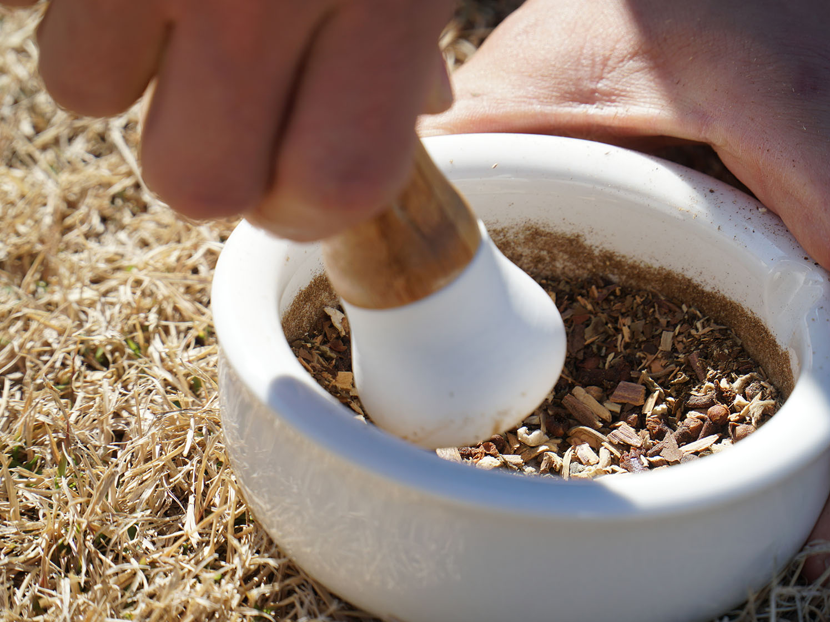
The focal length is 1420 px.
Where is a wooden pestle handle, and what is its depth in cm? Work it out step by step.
Location: (405, 243)
Opposite edges: (340, 295), (462, 197)
Size in pixels = √((462 − 340)² + (295 − 197)²) = 156 px
True size ≈ 3.0 cm
Distance from the camera = focal length × true size ÷ size in pixels = 1420 × 3.0 ÷ 156 = 27.3 cm
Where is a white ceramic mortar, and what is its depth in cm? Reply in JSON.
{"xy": [534, 521], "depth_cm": 27.0}
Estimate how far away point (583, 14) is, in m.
0.388
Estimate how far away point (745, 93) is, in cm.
34.5
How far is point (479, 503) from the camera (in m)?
0.268
